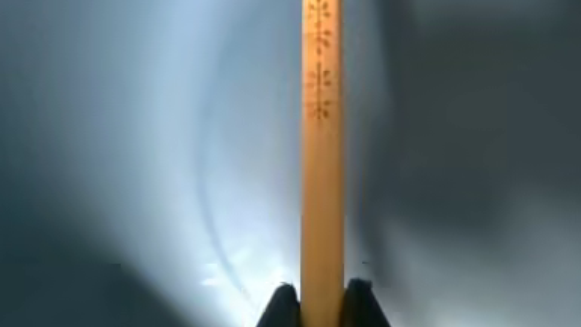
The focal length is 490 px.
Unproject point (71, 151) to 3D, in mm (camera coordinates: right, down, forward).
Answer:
(-54, -3, 123)

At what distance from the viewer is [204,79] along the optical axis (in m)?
0.131

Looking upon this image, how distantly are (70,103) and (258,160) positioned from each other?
0.159ft

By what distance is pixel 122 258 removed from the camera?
131 millimetres

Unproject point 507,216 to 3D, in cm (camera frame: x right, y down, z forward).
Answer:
(5.3, 1.3, 11.8)

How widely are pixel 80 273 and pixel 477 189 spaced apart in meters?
0.100

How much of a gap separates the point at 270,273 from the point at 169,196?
0.113 ft

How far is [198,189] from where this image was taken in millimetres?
135

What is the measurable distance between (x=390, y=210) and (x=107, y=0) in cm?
8.7

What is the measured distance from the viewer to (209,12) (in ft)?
0.418

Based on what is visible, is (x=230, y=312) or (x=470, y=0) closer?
(x=470, y=0)

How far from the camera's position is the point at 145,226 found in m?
0.134

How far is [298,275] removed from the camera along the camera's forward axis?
131 millimetres

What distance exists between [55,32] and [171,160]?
42 millimetres

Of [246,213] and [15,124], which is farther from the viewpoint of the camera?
[246,213]

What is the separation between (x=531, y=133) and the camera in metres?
0.115

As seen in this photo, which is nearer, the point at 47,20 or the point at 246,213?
the point at 47,20

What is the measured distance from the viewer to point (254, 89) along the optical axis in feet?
0.427

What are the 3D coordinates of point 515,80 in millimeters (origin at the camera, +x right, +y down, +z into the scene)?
(54, -20, 115)

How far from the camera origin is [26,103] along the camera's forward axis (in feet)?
0.373

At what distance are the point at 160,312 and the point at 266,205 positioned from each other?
40mm
